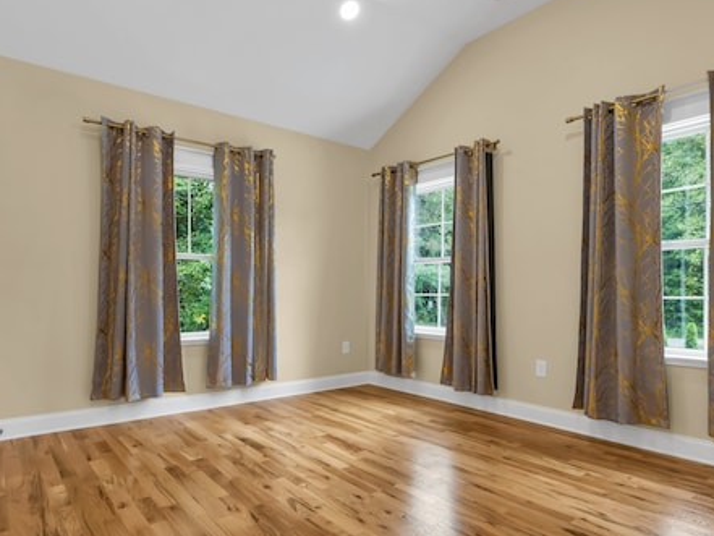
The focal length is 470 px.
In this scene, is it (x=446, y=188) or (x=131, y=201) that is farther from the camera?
(x=446, y=188)

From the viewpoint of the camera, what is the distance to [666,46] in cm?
319

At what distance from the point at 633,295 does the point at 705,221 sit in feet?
1.94

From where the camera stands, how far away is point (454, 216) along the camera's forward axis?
4185mm

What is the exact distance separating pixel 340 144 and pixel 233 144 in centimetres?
124

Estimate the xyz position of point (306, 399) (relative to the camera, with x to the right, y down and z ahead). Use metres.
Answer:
(-0.48, 1.23, 4.32)

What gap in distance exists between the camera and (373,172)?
17.1ft

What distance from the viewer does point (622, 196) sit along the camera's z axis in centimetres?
316

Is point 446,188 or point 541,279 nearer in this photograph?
point 541,279

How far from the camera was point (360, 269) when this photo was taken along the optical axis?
516 centimetres

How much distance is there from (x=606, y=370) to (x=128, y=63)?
13.0 feet

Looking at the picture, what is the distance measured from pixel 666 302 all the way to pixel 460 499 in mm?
1971

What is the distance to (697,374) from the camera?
9.59 ft

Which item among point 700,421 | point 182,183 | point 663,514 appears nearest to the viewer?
point 663,514

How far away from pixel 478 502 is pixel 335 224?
327 centimetres

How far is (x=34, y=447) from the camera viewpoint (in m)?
2.82

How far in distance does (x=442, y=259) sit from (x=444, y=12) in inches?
80.4

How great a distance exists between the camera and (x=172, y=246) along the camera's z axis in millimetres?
3648

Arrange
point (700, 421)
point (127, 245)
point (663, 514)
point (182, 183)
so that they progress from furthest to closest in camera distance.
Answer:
point (182, 183), point (127, 245), point (700, 421), point (663, 514)

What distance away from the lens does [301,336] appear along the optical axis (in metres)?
4.63

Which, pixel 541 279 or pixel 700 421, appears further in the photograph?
pixel 541 279

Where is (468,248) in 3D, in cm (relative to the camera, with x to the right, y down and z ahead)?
(94, -15, 410)

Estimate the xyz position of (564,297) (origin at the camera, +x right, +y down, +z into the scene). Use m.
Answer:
(1.52, 0.23, 3.58)
